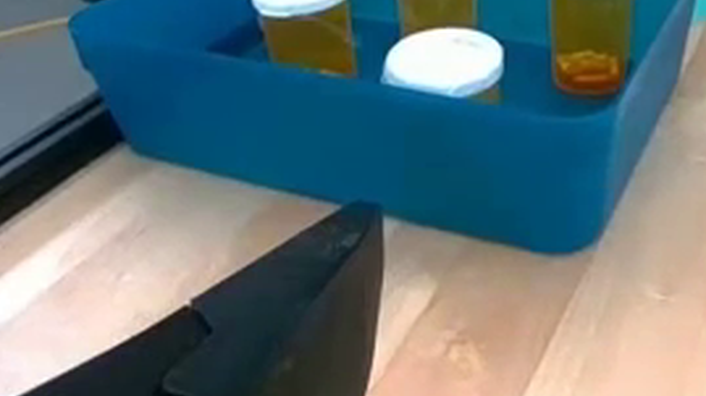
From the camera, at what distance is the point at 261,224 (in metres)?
0.37

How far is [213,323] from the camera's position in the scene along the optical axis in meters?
0.08

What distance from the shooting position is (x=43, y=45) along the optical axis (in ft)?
8.10

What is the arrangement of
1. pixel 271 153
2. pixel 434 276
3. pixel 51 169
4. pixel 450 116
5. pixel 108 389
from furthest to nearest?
pixel 51 169, pixel 271 153, pixel 434 276, pixel 450 116, pixel 108 389

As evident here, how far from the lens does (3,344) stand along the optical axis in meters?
0.33

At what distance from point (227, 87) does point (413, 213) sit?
91 millimetres

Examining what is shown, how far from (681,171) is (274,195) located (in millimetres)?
178

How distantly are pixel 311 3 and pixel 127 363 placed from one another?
32.9 centimetres

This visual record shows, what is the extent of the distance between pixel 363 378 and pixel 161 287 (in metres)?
0.25

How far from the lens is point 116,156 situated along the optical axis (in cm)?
42.7

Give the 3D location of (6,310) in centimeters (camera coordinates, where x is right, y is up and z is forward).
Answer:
(-12.6, -4.0, 34.6)

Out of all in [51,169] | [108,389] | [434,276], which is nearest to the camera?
[108,389]

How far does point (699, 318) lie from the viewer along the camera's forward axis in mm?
289

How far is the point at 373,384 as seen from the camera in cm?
29.0

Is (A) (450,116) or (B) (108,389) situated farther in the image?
(A) (450,116)

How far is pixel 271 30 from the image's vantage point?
400 millimetres

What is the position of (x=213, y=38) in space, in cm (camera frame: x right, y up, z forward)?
(-7.5, 8.9, 48.0)

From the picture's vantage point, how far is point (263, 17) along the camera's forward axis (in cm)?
39.7

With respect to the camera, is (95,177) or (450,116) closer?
(450,116)

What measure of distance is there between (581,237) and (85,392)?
0.895ft

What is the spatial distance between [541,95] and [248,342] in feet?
1.21

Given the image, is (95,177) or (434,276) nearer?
(434,276)

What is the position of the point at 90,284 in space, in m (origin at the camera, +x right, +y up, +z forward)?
(-0.098, -0.032, 0.351)
